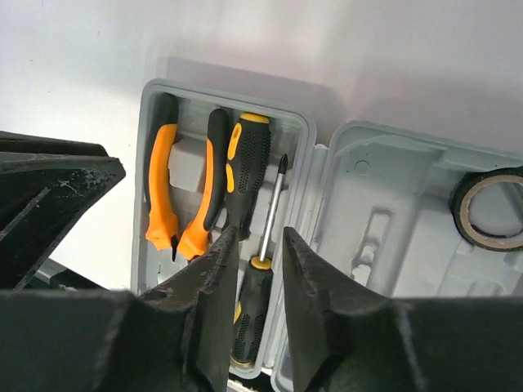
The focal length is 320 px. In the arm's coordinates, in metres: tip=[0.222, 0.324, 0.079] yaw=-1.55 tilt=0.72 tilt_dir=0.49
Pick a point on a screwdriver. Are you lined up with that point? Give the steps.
Screwdriver: at (255, 291)
Where the gripper would land if lowered vertically: (290, 203)
Gap right in the picture ≈ -0.022 m
Gap up in the picture ≈ -0.065 m
Picture right, in the arm's axes = (cos(yaw), sin(yaw)) = (cos(-1.55), sin(-1.55)) = (0.021, -1.000)
Picture up, in the arm's axes = (-sin(yaw), cos(yaw)) = (1.000, 0.021)
Move = gap right * picture right + gap up * picture up = -0.022 * (0.021, -1.000) + (-0.065) * (1.000, 0.021) = (-0.065, 0.021) m
Goal = tip + move = (0.222, 0.324) + (-0.065, 0.021) = (0.157, 0.345) m
Distance to move = sqrt((-0.065)^2 + 0.021^2) = 0.068 m
Lined up (within 0.02 m)? 0.068 >= 0.02, so no
